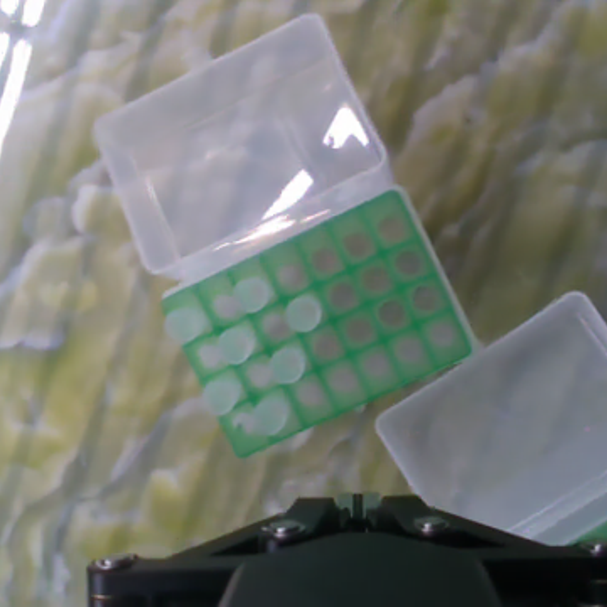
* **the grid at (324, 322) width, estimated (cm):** 8.1
